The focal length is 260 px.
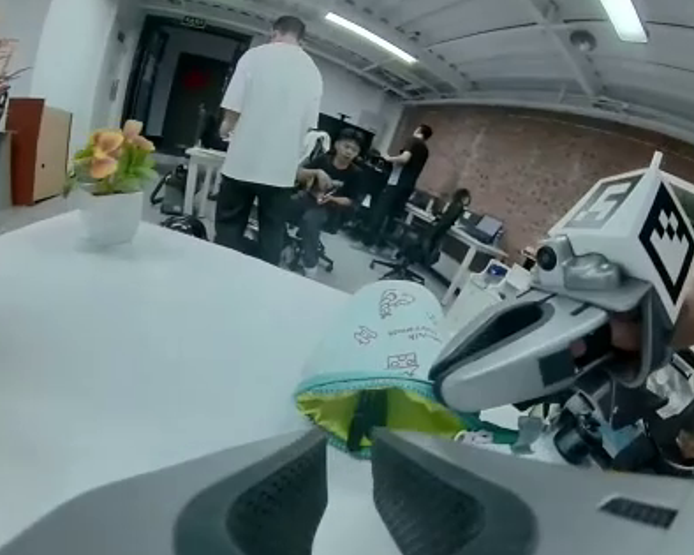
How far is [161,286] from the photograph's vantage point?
0.809 ft

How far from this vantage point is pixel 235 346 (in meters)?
0.21

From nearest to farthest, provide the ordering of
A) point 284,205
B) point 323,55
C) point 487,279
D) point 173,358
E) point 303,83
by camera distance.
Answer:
point 173,358 < point 303,83 < point 284,205 < point 487,279 < point 323,55

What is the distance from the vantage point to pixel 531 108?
2.55 meters

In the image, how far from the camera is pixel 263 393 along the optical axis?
180 millimetres

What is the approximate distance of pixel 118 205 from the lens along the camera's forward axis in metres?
0.26

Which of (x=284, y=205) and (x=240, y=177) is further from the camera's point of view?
(x=284, y=205)

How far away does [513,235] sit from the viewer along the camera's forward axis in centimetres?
263.0

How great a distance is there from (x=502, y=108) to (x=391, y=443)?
4.18m

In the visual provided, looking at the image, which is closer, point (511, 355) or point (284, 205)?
point (511, 355)

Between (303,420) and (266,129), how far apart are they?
127.1 cm

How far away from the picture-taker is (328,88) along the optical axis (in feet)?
13.13

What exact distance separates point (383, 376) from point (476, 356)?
56 mm

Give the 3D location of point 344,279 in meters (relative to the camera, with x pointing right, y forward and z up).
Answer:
(-0.024, 2.370, -0.015)

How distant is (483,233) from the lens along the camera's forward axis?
2.73 m

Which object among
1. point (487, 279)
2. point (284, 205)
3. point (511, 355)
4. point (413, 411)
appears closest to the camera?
point (511, 355)

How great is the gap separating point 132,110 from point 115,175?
5.00 meters

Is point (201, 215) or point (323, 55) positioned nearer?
point (201, 215)

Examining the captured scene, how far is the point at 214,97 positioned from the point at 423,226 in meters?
3.87

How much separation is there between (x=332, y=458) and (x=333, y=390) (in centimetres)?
5.2

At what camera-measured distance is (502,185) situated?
283.1cm

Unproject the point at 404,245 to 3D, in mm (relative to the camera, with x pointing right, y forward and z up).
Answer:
(579, 2660, 326)

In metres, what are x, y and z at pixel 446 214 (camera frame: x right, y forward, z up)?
(0.940, 2.422, 0.612)
